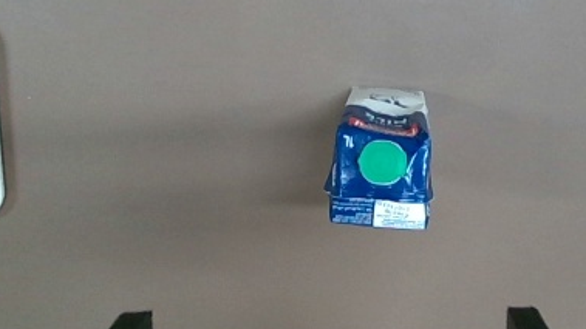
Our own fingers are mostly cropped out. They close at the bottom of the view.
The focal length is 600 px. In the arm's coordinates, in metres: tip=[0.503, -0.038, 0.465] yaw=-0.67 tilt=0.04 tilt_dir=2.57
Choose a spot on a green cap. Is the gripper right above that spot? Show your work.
Green cap: at (382, 161)
Spot straight below the gripper: (365, 136)
Gap right in the picture ≈ 0.012 m
Gap up in the picture ≈ -0.017 m
Picture right, in the arm's axes = (cos(yaw), sin(yaw)) = (cos(-0.67), sin(-0.67)) = (0.784, -0.621)
Picture up, in the arm's axes = (-sin(yaw), cos(yaw)) = (0.621, 0.784)
Move = gap right × picture right + gap up × picture up = 0.012 × (0.784, -0.621) + (-0.017) × (0.621, 0.784) = (-0.001, -0.021) m
Target = tip + move = (0.503, -0.038) + (-0.001, -0.021) = (0.502, -0.059) m
Distance to move = √((-0.001)² + (-0.021)²) = 0.021 m
Lined up (within 0.02 m)? 0.021 ≥ 0.02, so no
